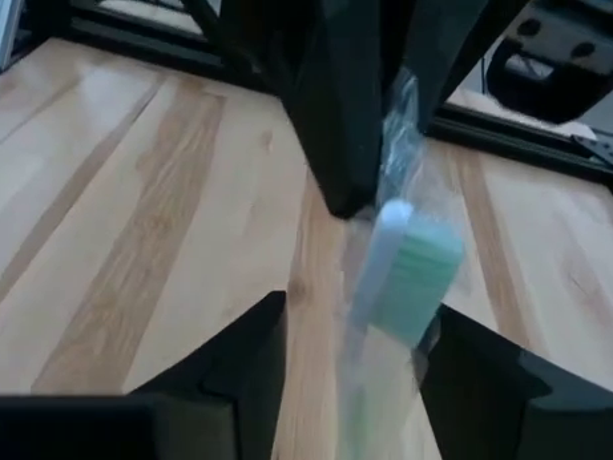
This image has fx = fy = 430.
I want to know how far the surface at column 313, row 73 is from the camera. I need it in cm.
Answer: 8.7
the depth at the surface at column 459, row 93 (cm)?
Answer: 64.6
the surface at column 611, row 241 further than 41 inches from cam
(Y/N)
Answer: N
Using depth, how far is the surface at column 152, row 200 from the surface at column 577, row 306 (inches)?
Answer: 15.4
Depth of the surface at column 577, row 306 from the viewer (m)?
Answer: 0.394
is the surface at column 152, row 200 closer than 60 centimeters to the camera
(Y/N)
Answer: Y
